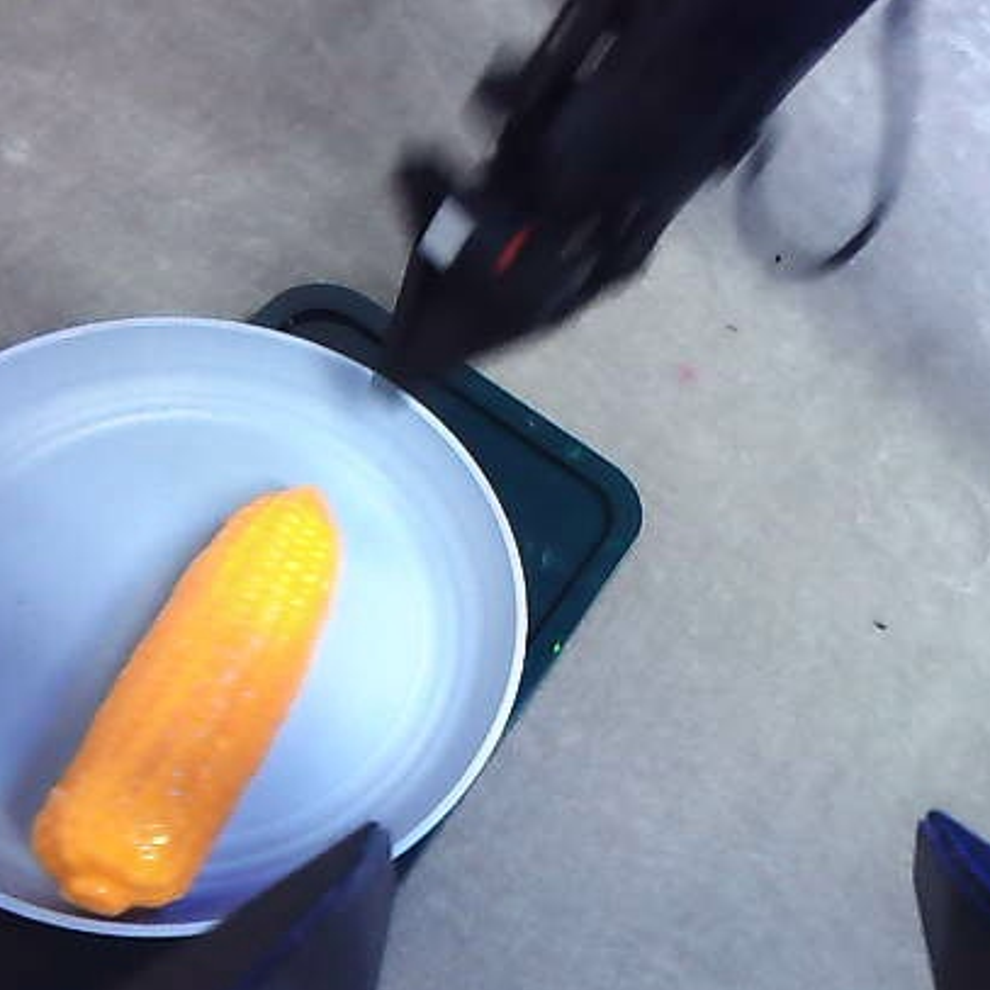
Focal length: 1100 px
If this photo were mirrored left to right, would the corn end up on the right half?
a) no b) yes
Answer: b
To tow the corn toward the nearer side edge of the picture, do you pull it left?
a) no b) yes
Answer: b
